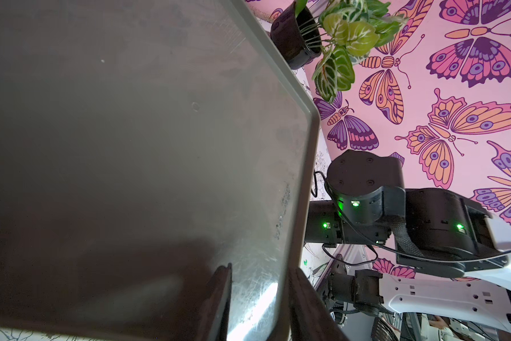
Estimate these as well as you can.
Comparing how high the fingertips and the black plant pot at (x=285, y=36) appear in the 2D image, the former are lower.
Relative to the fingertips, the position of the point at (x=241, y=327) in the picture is lower.
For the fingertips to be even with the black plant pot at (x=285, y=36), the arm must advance 0.33 m.
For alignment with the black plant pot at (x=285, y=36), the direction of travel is right.
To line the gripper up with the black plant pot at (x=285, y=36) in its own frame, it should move 0.04 m to the right and 0.13 m up.
